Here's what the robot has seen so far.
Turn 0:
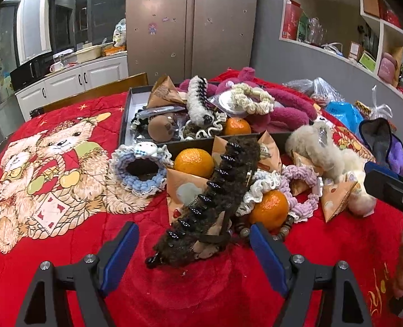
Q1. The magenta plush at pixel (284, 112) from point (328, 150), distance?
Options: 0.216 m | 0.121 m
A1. 0.121 m

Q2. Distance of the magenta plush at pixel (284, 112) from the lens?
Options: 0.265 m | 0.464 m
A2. 0.265 m

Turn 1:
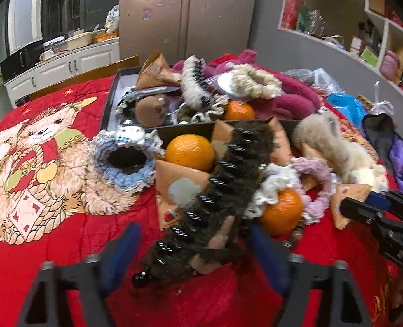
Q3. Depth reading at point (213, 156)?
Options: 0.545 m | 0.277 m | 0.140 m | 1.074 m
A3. 0.140 m

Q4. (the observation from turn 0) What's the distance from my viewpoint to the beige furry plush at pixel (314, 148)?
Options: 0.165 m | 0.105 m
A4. 0.165 m

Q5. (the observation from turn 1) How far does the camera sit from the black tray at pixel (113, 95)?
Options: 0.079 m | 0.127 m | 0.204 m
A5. 0.204 m

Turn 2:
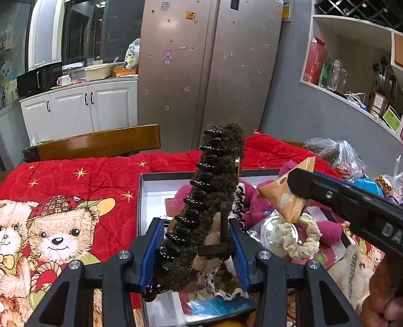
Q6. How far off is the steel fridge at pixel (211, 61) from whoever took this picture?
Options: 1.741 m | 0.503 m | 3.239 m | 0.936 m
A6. 0.936 m

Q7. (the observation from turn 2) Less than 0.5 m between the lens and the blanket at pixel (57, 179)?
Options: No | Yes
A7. Yes

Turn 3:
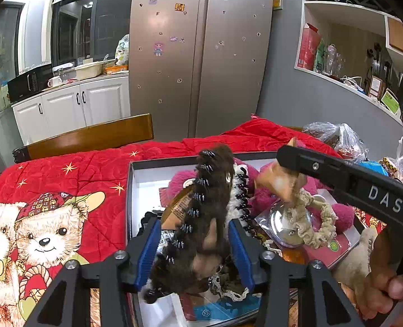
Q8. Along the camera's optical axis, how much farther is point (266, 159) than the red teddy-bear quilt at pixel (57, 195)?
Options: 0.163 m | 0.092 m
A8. 0.092 m

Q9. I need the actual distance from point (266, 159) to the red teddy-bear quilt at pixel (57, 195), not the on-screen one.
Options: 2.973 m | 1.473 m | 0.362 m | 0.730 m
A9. 0.362 m

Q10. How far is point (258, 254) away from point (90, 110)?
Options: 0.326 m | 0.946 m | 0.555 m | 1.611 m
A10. 1.611 m

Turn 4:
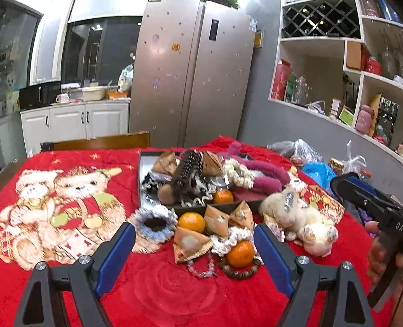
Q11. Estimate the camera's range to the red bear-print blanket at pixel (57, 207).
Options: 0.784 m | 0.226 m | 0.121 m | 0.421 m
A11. 0.226 m

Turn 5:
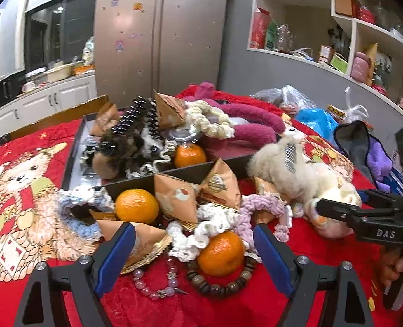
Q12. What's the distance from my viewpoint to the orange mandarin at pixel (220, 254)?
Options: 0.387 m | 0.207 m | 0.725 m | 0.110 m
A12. 0.110 m

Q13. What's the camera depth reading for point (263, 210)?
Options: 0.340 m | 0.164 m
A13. 0.164 m

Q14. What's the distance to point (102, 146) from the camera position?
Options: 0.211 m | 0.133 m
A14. 0.133 m

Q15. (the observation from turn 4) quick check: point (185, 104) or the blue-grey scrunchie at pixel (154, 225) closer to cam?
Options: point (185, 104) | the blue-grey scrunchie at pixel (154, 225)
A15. the blue-grey scrunchie at pixel (154, 225)

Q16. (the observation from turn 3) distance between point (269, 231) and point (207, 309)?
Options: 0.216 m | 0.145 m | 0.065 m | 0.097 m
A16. 0.097 m

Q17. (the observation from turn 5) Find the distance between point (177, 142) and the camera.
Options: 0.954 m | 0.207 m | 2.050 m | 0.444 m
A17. 0.207 m

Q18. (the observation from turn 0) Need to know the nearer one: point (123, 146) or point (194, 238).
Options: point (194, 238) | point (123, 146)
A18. point (194, 238)

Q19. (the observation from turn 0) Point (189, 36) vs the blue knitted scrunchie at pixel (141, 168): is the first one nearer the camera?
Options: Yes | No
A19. No

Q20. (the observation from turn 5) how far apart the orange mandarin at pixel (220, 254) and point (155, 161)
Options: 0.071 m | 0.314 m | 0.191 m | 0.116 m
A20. 0.116 m

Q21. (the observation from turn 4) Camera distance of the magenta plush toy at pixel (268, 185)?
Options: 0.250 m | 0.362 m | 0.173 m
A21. 0.362 m

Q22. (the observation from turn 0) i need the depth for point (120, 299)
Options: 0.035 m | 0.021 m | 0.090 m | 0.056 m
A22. 0.090 m

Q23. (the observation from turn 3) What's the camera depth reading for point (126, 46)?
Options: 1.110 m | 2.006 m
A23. 1.110 m

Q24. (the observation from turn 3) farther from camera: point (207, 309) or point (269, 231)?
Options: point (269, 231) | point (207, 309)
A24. point (269, 231)

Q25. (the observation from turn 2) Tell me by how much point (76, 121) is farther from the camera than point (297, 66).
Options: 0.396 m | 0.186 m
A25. 0.396 m

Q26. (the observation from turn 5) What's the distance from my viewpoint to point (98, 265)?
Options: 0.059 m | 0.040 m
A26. 0.059 m

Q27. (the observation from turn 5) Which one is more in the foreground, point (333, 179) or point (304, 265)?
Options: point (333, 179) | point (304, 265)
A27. point (304, 265)

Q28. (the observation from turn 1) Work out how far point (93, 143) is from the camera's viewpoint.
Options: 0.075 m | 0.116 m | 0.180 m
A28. 0.116 m

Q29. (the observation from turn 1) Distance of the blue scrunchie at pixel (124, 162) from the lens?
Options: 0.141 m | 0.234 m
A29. 0.141 m

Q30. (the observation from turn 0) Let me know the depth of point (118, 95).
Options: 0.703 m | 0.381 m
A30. 0.381 m

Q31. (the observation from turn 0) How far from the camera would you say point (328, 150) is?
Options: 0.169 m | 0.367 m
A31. 0.169 m

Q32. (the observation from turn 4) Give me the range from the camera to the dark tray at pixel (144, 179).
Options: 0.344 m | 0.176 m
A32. 0.344 m

